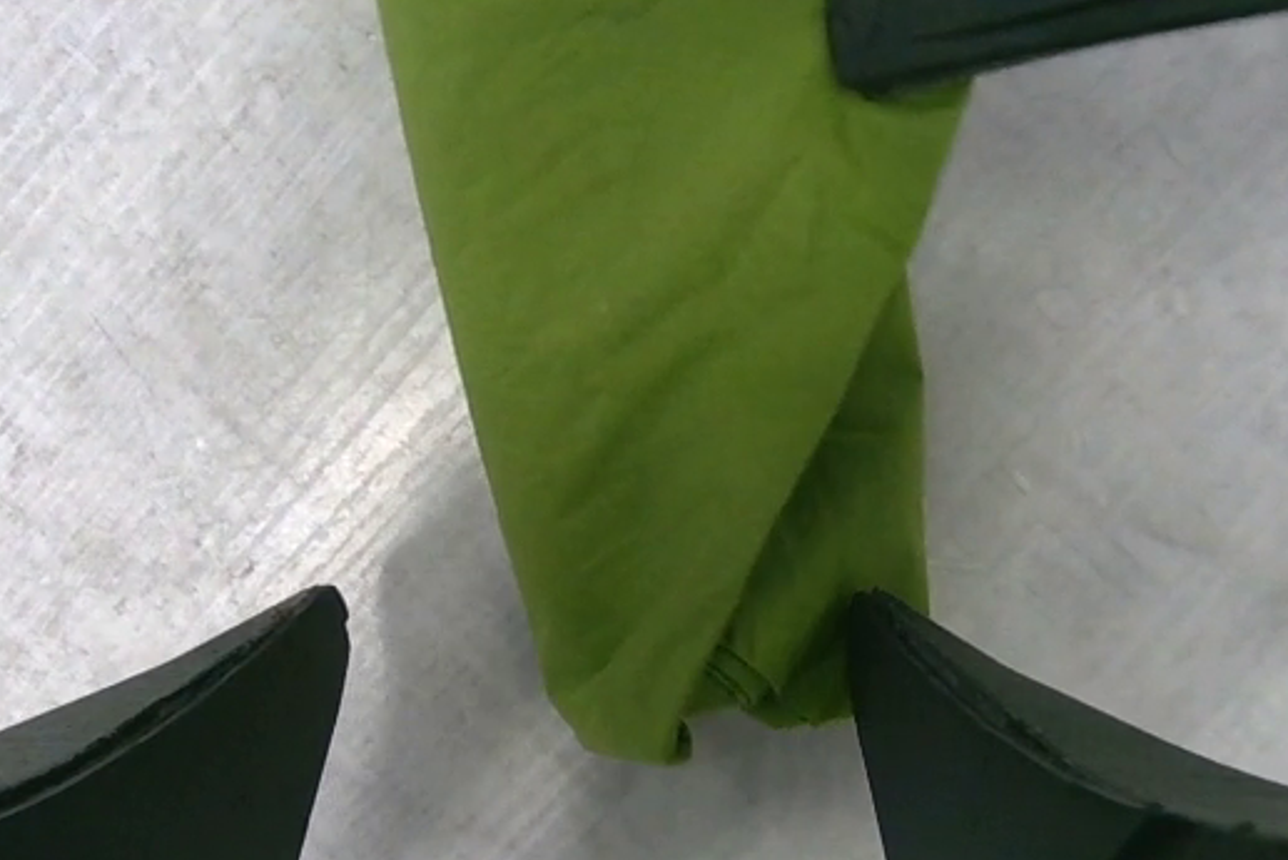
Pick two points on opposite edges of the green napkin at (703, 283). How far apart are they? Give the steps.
Actual span ≈ 6.5 cm
Opposite edges: (453, 338), (915, 237)
Span in the image = √((915 - 453)² + (338 - 237)²) = 473 px
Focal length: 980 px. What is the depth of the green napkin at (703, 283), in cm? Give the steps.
Depth = focal length × actual span / span in the image = 980 × 6.5 / 473 = 13.5 cm
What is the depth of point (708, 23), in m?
0.125
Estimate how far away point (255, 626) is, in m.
0.125
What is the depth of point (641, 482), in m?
0.136
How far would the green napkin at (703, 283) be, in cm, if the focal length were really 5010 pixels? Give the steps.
Depth = focal length × actual span / span in the image = 5010 × 6.5 / 473 = 68.8 cm
